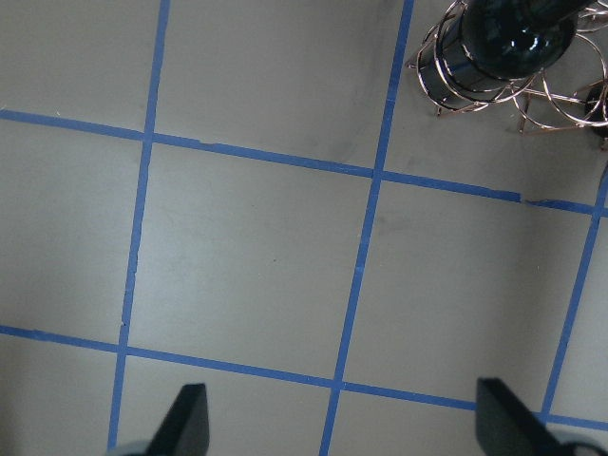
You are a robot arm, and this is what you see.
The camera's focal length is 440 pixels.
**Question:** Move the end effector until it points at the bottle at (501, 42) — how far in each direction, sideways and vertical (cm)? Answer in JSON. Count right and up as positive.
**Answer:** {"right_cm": 11, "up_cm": 17}

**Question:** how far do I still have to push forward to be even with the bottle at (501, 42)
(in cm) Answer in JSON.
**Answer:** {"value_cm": 14}

